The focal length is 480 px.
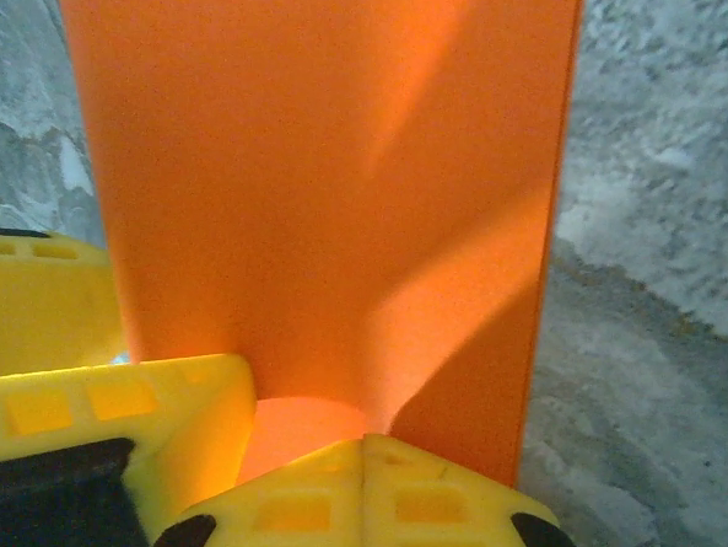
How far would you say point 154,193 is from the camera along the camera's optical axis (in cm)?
11.1

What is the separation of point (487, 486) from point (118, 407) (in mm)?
57

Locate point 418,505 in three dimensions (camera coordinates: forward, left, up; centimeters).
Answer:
(7.1, -0.8, -3.5)

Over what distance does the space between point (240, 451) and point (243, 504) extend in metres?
0.028

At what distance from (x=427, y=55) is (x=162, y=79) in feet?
0.197

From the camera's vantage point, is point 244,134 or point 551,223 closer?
point 551,223

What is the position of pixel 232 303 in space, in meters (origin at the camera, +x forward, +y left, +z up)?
(0.105, 0.029, -0.006)

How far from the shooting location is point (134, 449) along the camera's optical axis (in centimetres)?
6.4

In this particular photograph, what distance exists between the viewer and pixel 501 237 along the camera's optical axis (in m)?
0.065

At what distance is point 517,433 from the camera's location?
0.238 feet

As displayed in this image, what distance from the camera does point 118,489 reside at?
0.061 meters

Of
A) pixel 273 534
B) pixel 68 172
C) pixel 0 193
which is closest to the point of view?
pixel 273 534

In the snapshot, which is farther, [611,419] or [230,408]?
[230,408]

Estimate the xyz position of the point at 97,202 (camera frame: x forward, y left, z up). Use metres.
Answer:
(0.146, 0.082, 0.022)

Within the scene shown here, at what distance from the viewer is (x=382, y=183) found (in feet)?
0.244

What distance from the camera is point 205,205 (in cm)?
10.1

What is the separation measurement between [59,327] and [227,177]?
0.069 meters

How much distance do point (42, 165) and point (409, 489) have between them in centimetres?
16.8

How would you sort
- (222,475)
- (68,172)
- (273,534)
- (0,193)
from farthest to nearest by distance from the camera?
(0,193) → (68,172) → (222,475) → (273,534)

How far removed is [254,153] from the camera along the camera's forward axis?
8.8cm

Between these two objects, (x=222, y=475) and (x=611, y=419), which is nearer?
(x=611, y=419)

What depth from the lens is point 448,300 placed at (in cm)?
7.3

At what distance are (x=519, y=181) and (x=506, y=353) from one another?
2.5 cm
